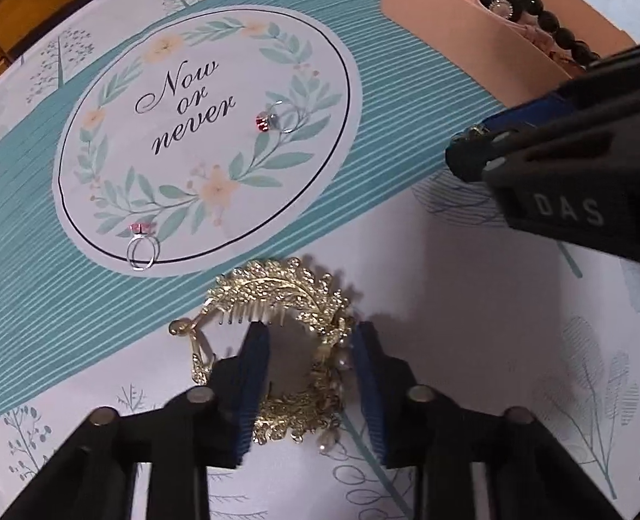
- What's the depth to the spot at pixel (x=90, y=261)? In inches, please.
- 5.8 inches
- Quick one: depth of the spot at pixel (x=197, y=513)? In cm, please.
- 4.1 centimeters
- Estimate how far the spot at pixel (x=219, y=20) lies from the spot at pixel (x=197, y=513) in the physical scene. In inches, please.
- 10.5 inches
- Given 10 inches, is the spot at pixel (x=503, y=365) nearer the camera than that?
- yes
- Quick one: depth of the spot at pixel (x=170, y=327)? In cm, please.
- 13.5 centimeters
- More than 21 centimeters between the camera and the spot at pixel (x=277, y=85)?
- no
